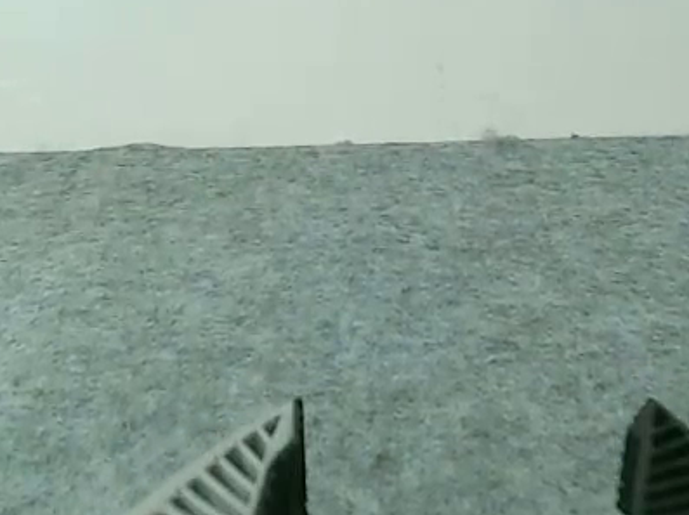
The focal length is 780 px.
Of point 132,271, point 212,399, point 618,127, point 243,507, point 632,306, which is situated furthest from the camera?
point 618,127

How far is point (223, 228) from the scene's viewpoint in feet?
1.17

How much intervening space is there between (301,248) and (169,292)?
0.06 metres

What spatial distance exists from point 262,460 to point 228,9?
321mm

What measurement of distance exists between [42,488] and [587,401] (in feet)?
0.56

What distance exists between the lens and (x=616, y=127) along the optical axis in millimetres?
424

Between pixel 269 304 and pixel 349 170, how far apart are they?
119 millimetres

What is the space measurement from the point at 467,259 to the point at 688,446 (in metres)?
0.23

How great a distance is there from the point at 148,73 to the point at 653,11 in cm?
25.5

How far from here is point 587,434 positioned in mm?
243

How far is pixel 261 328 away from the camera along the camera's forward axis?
29.4cm

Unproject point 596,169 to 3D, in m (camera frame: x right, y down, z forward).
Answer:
(0.130, -0.046, 0.399)

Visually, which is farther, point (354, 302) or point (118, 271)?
point (118, 271)

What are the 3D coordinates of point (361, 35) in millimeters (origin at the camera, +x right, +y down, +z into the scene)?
(9, -111, 395)

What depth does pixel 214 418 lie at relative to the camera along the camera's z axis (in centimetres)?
25.4

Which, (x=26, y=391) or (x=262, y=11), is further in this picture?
(x=262, y=11)

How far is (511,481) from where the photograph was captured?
8.97 inches

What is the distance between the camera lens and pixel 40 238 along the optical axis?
352 millimetres

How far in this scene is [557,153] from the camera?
415 mm

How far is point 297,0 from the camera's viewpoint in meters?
0.39

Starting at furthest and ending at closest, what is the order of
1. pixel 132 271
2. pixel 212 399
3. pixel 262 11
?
pixel 262 11 > pixel 132 271 > pixel 212 399

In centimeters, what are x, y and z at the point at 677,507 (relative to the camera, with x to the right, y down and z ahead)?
(4.0, 3.0, 9.3)

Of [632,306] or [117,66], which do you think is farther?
[117,66]
